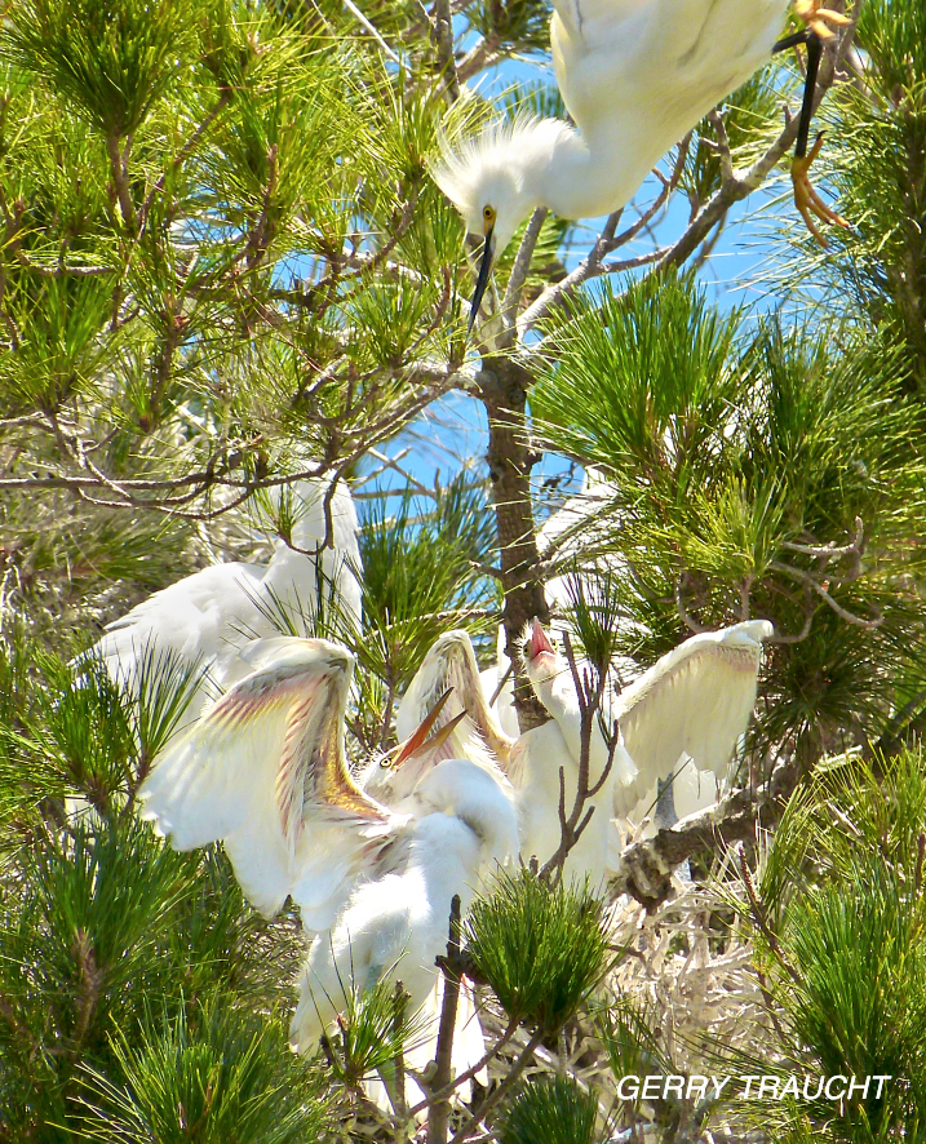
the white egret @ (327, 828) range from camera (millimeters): 1526
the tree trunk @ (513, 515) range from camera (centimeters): 165
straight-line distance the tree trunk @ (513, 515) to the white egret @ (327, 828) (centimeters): 30
